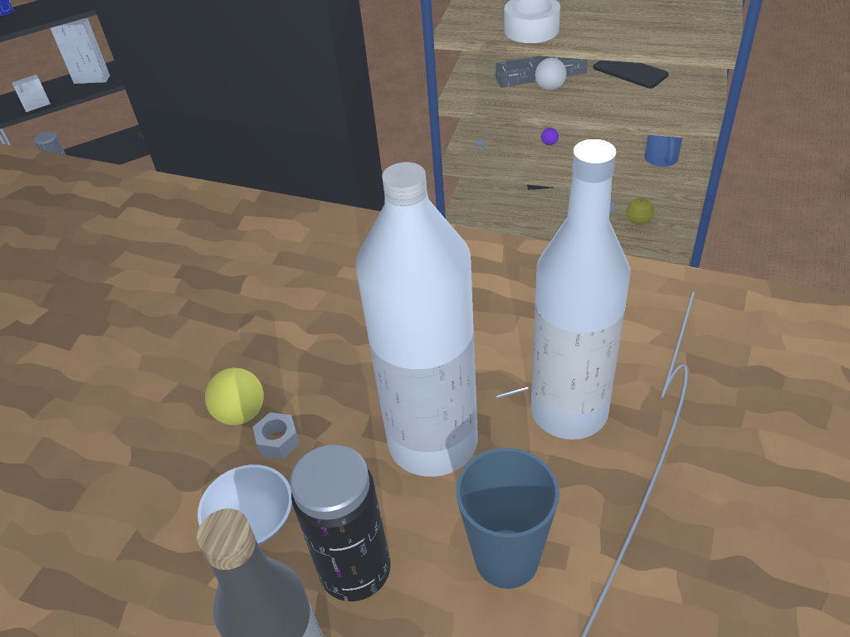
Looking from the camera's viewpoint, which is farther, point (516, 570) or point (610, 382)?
point (610, 382)

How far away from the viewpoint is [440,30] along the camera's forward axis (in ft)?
5.334

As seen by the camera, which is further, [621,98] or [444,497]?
[621,98]

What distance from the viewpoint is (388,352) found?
62.8 cm

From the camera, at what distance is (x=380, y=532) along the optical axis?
24.55 inches

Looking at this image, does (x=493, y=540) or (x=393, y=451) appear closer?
(x=493, y=540)

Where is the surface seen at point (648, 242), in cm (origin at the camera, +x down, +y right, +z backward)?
(-17.5, 51.5, -182.9)

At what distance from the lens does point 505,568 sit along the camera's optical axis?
625mm

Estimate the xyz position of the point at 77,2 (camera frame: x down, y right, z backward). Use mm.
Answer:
(-895, -982, -2247)

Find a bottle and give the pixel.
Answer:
(252, 583)

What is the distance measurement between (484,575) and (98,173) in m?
0.813

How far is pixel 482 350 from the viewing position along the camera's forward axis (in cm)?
84.7

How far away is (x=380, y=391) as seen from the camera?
0.688 m

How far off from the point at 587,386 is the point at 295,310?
1.192ft

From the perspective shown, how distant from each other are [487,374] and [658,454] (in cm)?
18.7

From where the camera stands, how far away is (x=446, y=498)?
725mm

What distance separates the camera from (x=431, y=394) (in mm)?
655

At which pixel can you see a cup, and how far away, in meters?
(507,507), 0.673 meters

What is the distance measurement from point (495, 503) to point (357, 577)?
129 millimetres
